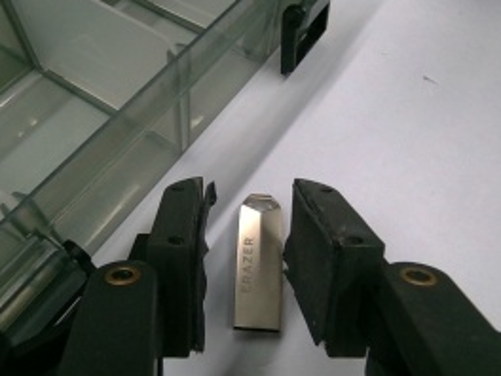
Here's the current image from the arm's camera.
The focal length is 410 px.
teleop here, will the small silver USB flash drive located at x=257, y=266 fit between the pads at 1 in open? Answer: yes
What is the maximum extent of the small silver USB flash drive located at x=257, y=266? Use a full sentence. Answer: The overall length of the small silver USB flash drive located at x=257, y=266 works out to 1.5 in.
